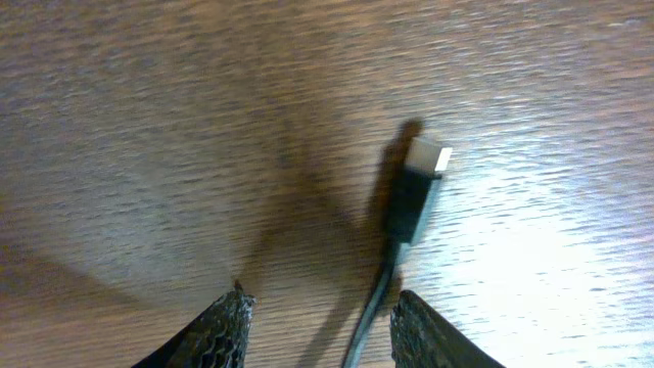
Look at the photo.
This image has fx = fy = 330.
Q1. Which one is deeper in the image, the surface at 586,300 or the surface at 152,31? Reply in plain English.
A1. Between the surface at 152,31 and the surface at 586,300, the object deeper in the scene is the surface at 586,300.

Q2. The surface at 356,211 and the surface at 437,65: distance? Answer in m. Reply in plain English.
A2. In the real scene, the surface at 356,211 and the surface at 437,65 are separated by 0.039 m, point to point.

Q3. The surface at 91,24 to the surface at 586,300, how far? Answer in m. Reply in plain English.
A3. The Euclidean distance from the surface at 91,24 to the surface at 586,300 measures 0.148 m.

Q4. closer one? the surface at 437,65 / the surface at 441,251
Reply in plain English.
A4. Comparing the surface at 437,65 with the surface at 441,251, the nearer to the camera is the surface at 437,65.

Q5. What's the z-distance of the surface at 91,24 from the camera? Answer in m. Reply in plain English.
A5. The camera sees the surface at 91,24 at a depth of 0.066 m.

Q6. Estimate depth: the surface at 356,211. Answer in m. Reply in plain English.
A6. The z-distance from the camera to the surface at 356,211 is 0.085 m.

